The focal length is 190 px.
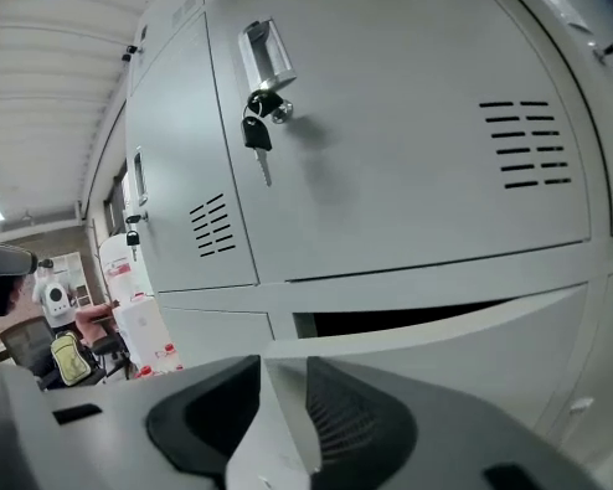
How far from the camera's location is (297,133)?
143mm

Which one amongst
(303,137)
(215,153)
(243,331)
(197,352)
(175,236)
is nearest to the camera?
(303,137)

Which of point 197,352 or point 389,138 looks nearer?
point 389,138

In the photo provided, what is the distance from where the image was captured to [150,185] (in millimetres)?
247

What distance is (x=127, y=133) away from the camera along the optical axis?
0.900 ft

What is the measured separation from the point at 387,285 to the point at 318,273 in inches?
2.16

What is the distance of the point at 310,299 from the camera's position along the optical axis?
0.160 metres

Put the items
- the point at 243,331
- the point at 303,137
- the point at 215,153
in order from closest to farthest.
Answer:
the point at 303,137, the point at 215,153, the point at 243,331

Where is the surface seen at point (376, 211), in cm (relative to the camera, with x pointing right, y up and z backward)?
(4.9, 2.4, -13.0)

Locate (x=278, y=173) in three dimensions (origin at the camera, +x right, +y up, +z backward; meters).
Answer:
(-0.023, 0.061, -0.155)

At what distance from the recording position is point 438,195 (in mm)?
113

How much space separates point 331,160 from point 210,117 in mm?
154

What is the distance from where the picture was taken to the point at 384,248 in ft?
0.431

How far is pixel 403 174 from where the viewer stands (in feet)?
0.392

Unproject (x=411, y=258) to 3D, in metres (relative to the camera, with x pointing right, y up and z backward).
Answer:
(0.073, -0.008, -0.125)

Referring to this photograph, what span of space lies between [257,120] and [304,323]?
178 mm

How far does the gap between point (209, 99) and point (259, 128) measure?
126mm

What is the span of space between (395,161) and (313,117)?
7.1cm

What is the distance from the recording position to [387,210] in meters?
0.127

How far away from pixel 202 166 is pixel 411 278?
0.232 m

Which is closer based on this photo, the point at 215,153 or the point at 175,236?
the point at 215,153

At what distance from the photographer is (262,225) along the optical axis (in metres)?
0.169
